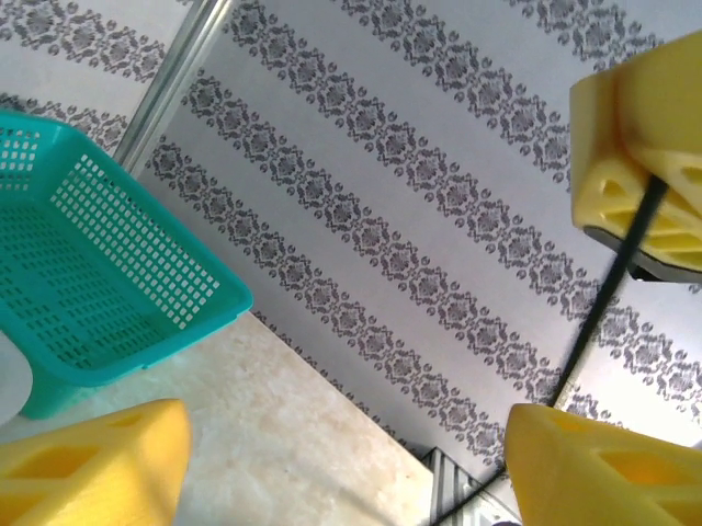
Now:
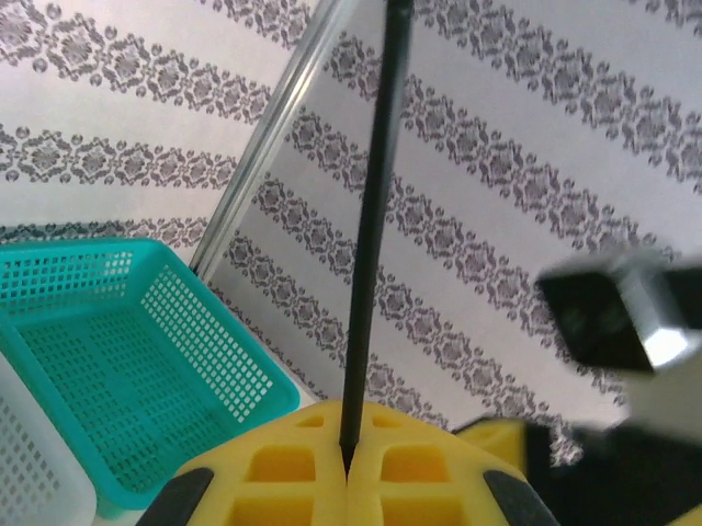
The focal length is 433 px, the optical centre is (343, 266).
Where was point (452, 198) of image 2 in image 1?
[406, 103]
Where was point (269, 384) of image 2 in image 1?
[215, 284]
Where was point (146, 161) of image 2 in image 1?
[56, 20]
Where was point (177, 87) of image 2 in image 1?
out of view
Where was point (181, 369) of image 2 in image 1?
[107, 273]
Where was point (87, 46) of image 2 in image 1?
out of view
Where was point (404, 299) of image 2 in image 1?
[351, 210]
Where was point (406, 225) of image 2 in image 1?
[356, 130]
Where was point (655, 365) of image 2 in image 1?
out of view
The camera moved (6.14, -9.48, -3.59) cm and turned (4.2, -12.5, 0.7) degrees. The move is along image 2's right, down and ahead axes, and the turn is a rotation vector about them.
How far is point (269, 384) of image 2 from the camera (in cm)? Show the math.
Match in image 1: (215, 284)
Lens distortion: small
With the camera's turn undone = (215, 284) rotated by (-4.2, 12.5, -0.7) degrees = (313, 316)
Shift in y = 316 - 384 = -68 px
Pixels from centre = 316 - 266 = 50 px
Depth = (focal length × move down - pixels from centre × move ahead) / shift = (433 × (-9.48) - 50 × (-3.59)) / (-68) = (-4104.84 - (-179.5)) / (-68) = -3925.34 / (-68) = 57.7 cm
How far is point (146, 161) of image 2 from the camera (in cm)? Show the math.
Match in image 1: (56, 20)
Lens distortion: small
With the camera's turn undone = (56, 20) rotated by (-4.2, 12.5, -0.7) degrees = (181, 86)
Shift in y = 86 - 161 = -75 px
Pixels from centre = 86 - 266 = -180 px
Depth = (focal length × move down - pixels from centre × move ahead) / shift = (433 × (-9.48) - (-180) × (-3.59)) / (-75) = (-4104.84 - 646.2) / (-75) = -4751.04 / (-75) = 63.3 cm
